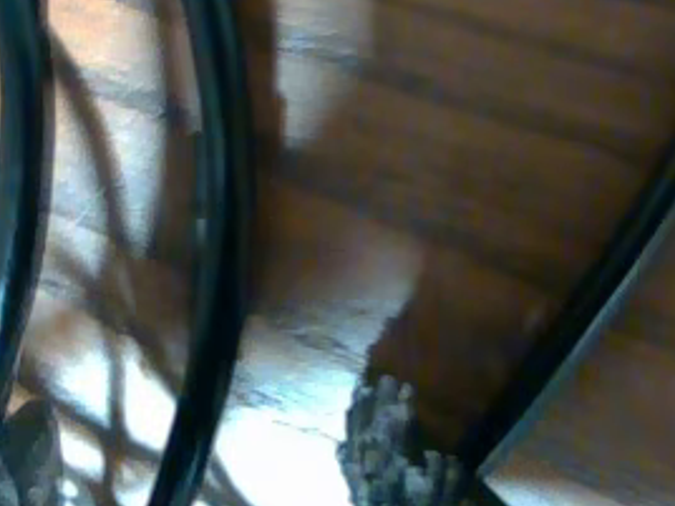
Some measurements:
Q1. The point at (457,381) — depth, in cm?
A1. 9.4 cm

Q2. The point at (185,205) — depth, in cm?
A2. 9.4 cm

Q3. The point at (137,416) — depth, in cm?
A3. 10.7 cm

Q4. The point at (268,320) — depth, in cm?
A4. 9.7 cm

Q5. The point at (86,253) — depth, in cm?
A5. 10.0 cm

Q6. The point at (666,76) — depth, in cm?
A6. 7.8 cm

